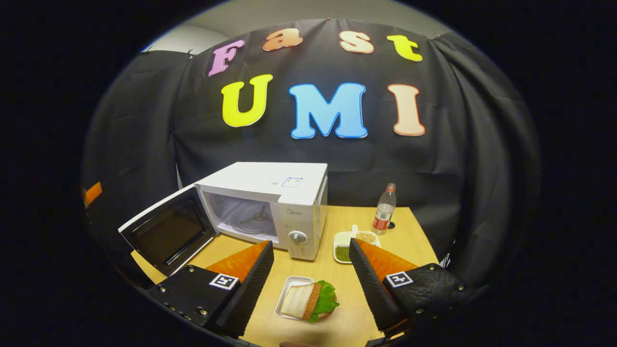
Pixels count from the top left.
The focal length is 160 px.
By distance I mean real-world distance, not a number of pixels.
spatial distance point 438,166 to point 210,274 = 87.8 cm
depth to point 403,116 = 57.5 cm
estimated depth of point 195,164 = 78.4 cm
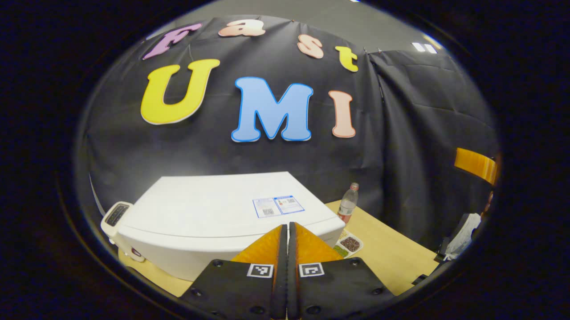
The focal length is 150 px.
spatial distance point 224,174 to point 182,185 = 24.4 cm
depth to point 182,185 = 28.3 cm
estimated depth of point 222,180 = 34.3 cm
